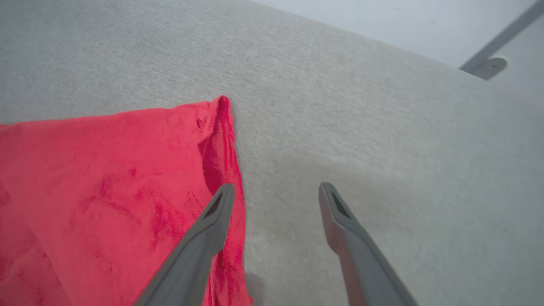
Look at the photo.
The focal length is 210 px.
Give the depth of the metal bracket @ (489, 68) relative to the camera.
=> 38.9 cm.
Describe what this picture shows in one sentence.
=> A crumpled red cloth lies on a grey surface on the left, with two dark gripper fingers reaching in from the bottom and a white area at the top right.
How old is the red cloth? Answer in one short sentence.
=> The photo can't tell me how old it is.
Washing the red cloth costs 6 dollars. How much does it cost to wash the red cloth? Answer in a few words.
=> 6 dollars
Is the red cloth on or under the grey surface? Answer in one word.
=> On
